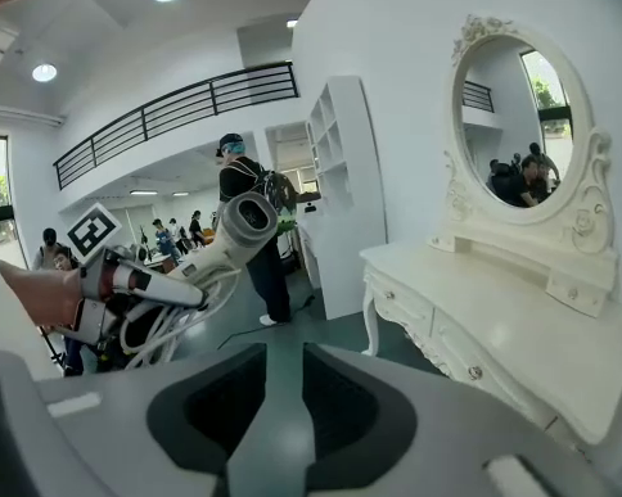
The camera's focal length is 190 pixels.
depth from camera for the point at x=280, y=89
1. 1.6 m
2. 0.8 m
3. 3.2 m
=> 3.
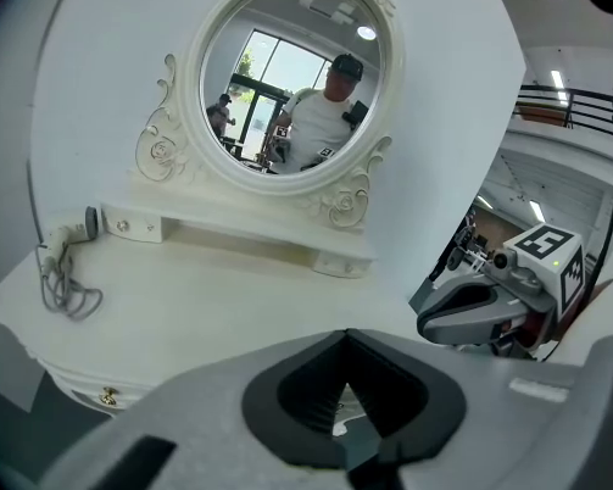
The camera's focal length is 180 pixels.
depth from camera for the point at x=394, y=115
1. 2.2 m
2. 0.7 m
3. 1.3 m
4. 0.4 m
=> 4.
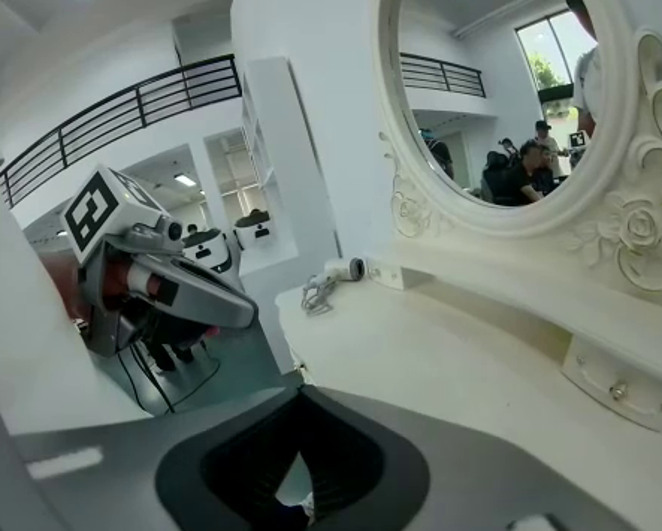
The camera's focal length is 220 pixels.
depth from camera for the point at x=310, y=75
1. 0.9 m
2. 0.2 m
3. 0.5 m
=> 1.
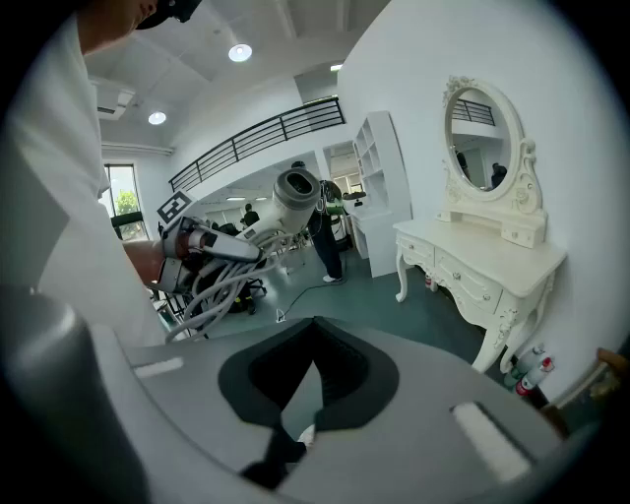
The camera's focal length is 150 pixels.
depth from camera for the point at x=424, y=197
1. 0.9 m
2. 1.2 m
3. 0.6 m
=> 2.
